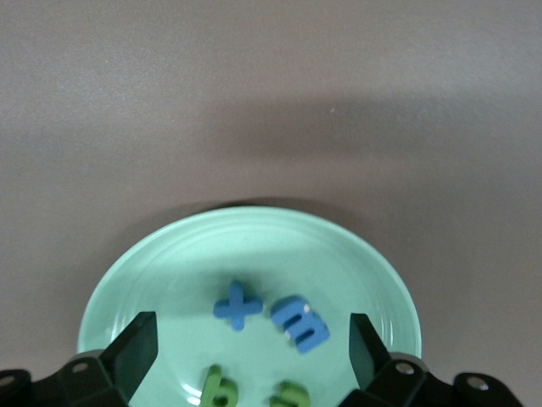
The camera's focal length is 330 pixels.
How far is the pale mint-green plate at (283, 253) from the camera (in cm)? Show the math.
Physical span ≈ 18.0 cm
Edges: (87, 306), (414, 306)
Apparent span = 414 − 87 = 327 px
Distance from the camera = focal length × physical span ÷ apparent span = 330 × 18.0 ÷ 327 = 18.2 cm
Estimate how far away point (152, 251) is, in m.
0.183
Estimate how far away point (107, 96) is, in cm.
17.4
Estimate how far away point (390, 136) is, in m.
0.188
